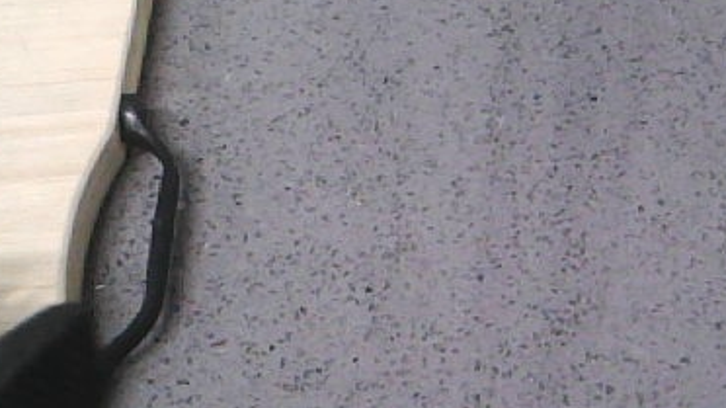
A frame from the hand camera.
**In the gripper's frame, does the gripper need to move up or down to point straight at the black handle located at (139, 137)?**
down

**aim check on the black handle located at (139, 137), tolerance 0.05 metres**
no

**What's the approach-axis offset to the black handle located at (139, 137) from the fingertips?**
20.2 centimetres

